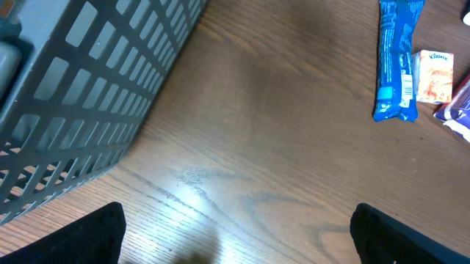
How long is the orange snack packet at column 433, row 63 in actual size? 3.0 inches
